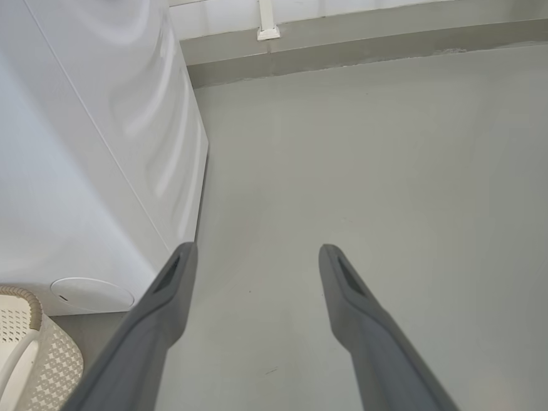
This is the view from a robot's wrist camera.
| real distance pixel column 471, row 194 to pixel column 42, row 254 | 24 inches |
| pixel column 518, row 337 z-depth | 14 inches |
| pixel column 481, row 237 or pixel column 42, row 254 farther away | pixel column 481, row 237 |
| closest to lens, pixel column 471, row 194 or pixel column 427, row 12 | pixel column 471, row 194 |
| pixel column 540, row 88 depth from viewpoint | 27 inches |
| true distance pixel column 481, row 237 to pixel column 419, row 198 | 4 inches |
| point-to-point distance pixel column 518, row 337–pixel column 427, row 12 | 36 inches |
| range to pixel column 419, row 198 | 21 inches |
